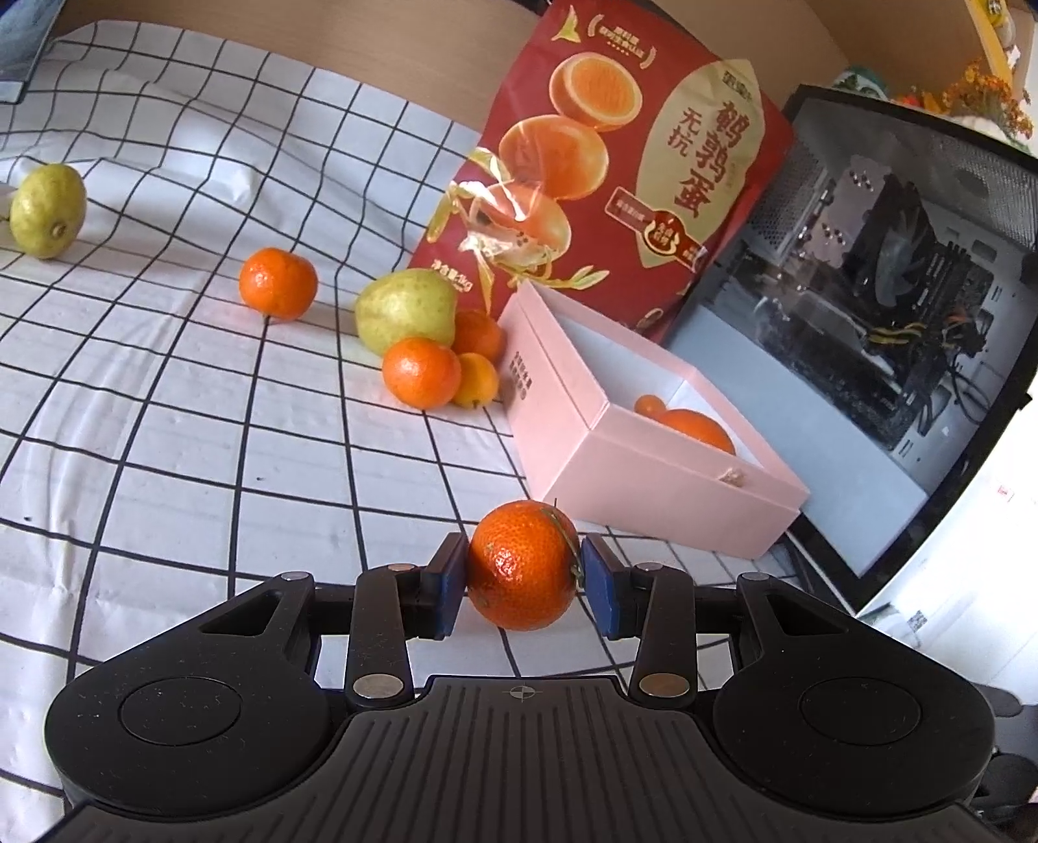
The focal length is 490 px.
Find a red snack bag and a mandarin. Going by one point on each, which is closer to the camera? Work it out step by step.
Red snack bag: at (617, 176), depth ≈ 35.6 cm
Mandarin: at (523, 565), depth ≈ 13.4 cm
Depths: 13.4 < 35.6
Closer to the camera: mandarin
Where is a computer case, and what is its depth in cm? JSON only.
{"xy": [876, 312], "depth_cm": 33.3}
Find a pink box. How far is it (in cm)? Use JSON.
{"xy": [656, 467], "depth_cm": 24.6}
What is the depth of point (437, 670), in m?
0.139
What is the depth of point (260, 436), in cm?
18.4
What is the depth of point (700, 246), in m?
0.405
